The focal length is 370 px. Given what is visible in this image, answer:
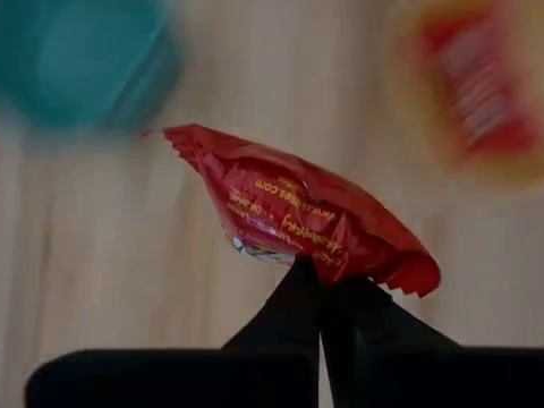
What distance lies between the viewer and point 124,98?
18.6cm

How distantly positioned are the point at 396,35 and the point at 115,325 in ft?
0.816

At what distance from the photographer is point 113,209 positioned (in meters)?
0.235

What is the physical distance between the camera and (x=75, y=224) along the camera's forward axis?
23.9 centimetres

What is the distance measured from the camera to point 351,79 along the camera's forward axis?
21.7 centimetres

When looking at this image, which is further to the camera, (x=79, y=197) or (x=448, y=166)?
(x=79, y=197)

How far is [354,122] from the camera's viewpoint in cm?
21.7

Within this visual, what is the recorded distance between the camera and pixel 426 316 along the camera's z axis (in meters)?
0.212

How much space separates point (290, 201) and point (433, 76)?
0.164 meters

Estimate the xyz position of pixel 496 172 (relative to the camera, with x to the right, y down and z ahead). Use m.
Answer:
(0.128, -0.018, 0.206)

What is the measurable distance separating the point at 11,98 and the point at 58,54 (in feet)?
0.131

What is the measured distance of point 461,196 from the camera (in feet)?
0.685

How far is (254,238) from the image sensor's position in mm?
98

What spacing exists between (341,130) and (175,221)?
0.381 feet

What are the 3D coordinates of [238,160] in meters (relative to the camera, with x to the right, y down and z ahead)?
(-0.008, -0.011, 0.094)

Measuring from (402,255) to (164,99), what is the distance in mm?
189

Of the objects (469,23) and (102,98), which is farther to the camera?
(102,98)

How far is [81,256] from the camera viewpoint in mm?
238

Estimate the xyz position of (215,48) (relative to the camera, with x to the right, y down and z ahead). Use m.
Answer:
(-0.035, -0.096, 0.227)

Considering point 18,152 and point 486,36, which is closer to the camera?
point 486,36

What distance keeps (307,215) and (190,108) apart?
0.530ft
